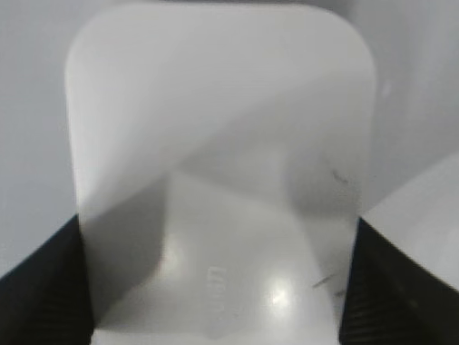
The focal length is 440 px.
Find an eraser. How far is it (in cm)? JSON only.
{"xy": [217, 151], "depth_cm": 9.0}
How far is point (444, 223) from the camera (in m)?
0.130
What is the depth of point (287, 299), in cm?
10.3
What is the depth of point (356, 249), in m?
0.096
